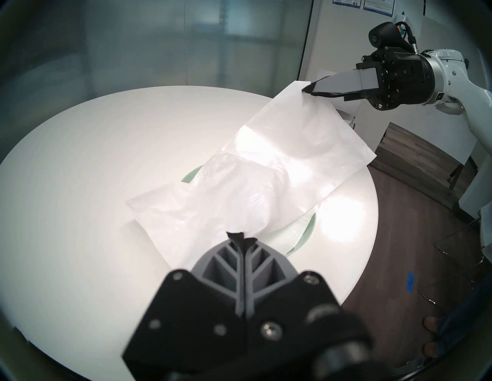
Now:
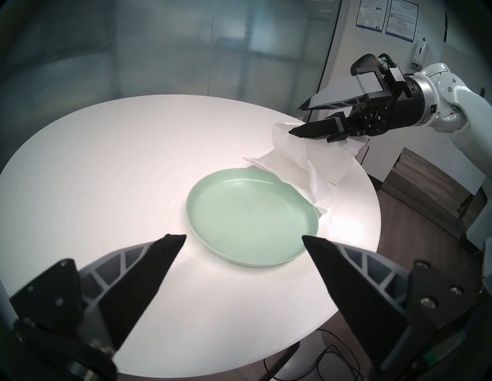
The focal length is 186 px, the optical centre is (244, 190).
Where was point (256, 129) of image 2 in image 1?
[241, 117]
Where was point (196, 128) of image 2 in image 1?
[177, 122]
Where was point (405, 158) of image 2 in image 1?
[391, 132]
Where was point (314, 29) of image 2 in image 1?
[291, 9]
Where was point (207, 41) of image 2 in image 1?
[181, 29]
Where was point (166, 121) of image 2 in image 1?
[146, 117]
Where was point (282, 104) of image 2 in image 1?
[264, 88]
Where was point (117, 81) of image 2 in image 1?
[91, 81]
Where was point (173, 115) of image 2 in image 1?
[152, 110]
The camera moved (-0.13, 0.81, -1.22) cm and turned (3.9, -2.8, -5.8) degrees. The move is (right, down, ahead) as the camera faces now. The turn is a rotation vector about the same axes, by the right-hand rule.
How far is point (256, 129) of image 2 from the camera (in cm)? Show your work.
Same point in image 1: (241, 117)
Lens distortion: small
Without the rotation = (241, 117) rotated by (-3.9, 2.8, 5.8) degrees = (257, 132)
Parallax in y = 132 - 129 = 3 px, too small to triangulate
Estimated depth ~ 56.4 cm
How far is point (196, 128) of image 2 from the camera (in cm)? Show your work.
Same point in image 1: (177, 122)
Lens distortion: small
Without the rotation = (177, 122) rotated by (-3.9, 2.8, 5.8) degrees = (195, 131)
Parallax in y = 131 - 128 = 3 px, too small to triangulate
Estimated depth ~ 50.5 cm
